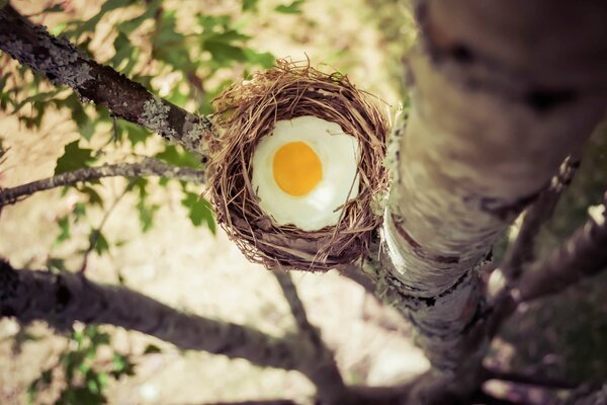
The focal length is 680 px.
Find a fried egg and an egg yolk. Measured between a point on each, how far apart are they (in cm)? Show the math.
Fried egg: at (306, 172), depth: about 53.2 cm
Egg yolk: at (296, 168), depth: about 53.0 cm
Gap in the image plane: about 0.8 cm
Depth gap = 53.2 - 53.0 = 0.2 cm
Distance = sqrt(gap in the image plane^2 + depth gap^2) = sqrt(0.8^2 + 0.2^2) = 0.8 cm
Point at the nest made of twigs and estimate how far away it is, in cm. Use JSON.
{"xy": [259, 122], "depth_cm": 51.1}
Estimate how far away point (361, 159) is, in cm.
50.8
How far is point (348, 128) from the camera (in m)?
0.52
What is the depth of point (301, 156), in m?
0.53
